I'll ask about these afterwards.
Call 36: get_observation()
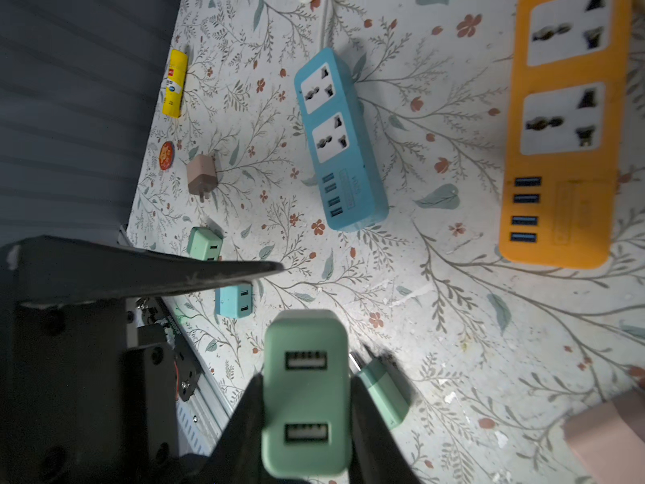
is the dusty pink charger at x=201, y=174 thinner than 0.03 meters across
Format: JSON {"answer": false}
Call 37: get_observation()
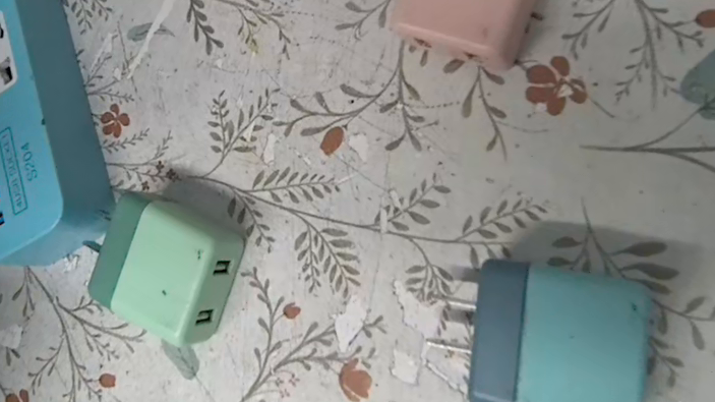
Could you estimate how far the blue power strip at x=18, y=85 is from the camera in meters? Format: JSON {"answer_m": 0.281}
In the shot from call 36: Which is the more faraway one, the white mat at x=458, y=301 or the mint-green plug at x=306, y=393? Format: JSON {"answer": "white mat"}
